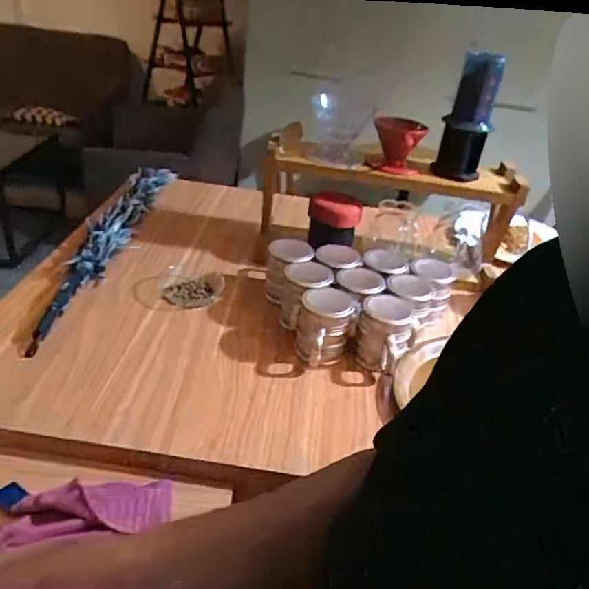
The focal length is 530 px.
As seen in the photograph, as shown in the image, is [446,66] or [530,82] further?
[446,66]

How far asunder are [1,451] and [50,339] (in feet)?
0.531

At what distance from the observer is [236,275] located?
0.928 m

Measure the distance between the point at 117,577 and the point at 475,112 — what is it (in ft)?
2.501

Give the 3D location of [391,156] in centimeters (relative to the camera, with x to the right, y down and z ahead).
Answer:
(15.8, -22.6, 86.9)

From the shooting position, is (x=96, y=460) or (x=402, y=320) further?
(x=402, y=320)

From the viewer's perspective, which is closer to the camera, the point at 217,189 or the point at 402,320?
the point at 402,320

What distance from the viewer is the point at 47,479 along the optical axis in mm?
578

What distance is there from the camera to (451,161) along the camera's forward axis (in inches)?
34.16

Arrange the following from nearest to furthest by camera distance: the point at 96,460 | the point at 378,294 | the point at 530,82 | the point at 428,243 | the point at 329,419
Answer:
1. the point at 96,460
2. the point at 329,419
3. the point at 378,294
4. the point at 530,82
5. the point at 428,243

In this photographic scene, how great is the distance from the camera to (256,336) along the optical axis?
77.4 cm

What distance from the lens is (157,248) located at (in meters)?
0.969

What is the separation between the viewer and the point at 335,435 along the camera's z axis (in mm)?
646

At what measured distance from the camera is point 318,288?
749 mm

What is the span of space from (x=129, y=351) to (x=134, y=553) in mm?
392

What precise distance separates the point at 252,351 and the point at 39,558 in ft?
1.426

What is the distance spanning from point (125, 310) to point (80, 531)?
360 millimetres

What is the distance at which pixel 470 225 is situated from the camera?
3.375ft

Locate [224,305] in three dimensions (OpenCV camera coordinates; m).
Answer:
(-0.109, 0.018, 0.824)

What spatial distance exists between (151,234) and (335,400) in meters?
0.522

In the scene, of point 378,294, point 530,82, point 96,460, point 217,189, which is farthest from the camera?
point 217,189

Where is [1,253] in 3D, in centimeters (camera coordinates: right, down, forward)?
(-142.2, -19.9, 257.7)

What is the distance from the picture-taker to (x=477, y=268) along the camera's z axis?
3.066ft
